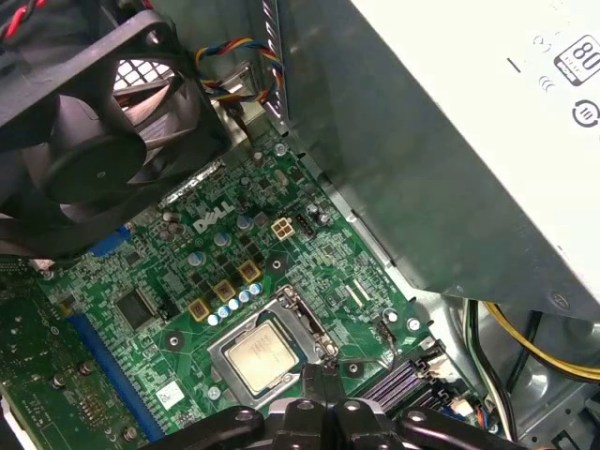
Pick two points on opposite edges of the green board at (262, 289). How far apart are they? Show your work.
Actual size ≈ 15.9 cm
Endpoints: (129, 378), (353, 230)
Size in pixels = √((353 − 129)² + (378 − 230)²) = 268 px
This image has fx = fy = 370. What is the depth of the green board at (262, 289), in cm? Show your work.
Depth = focal length × actual size / size in pixels = 370 × 15.9 / 268 = 22.0 cm
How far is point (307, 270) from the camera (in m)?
0.22
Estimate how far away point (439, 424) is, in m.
0.10
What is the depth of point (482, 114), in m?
0.09
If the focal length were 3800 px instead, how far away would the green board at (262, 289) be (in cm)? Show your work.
Depth = focal length × actual size / size in pixels = 3800 × 15.9 / 268 = 225.4 cm
